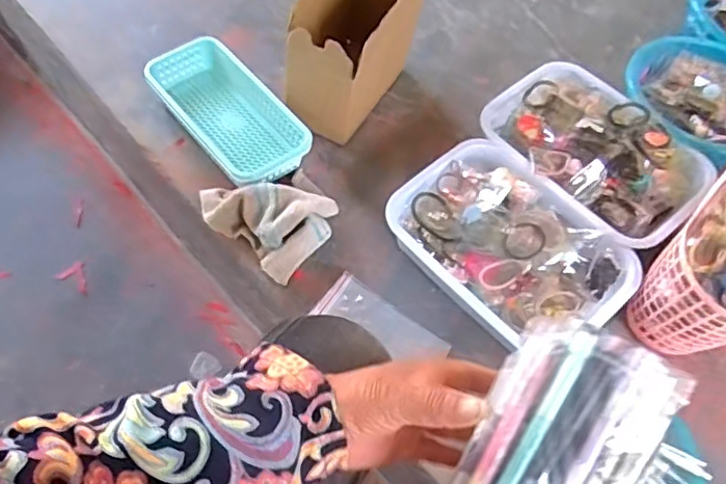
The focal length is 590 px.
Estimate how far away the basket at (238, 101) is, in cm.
85.9
